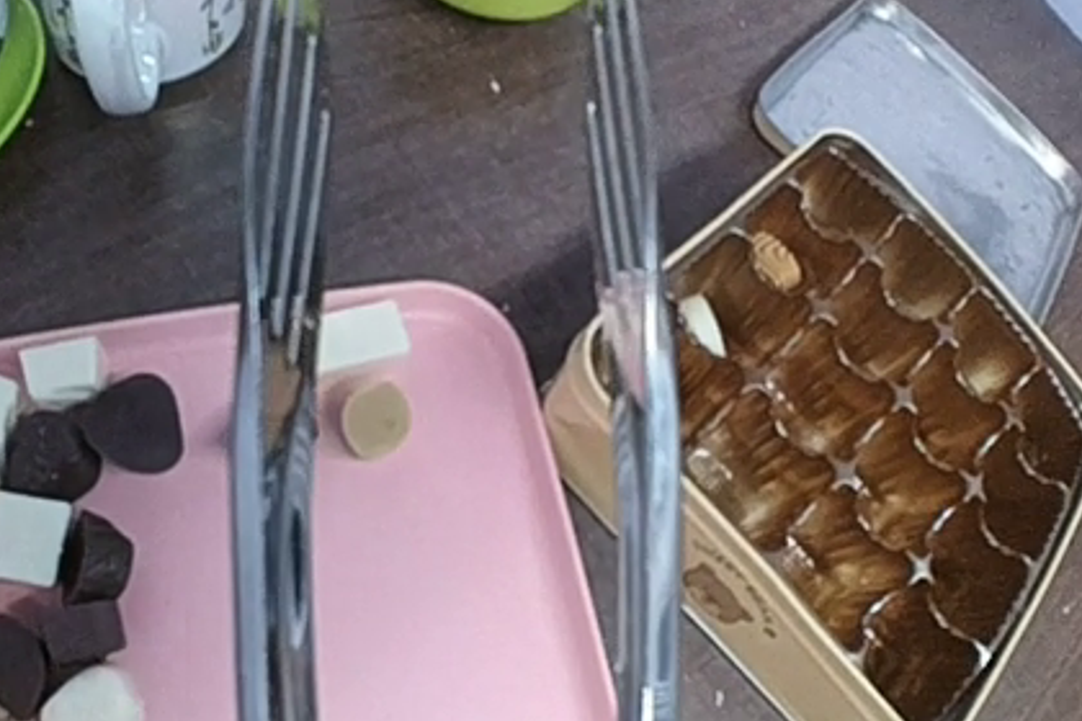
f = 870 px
Ignore everything else; how wide is the chocolate @ (132, 423)? Answer in a sentence.
Answer:
From the image, the width of the chocolate @ (132, 423) is estimated at 29 millimeters.
Please tell me the depth of the chocolate @ (132, 423) as seen from the camera. Answer in a sentence.
Answer:
The distance from the camera to the chocolate @ (132, 423) is 260 millimeters.
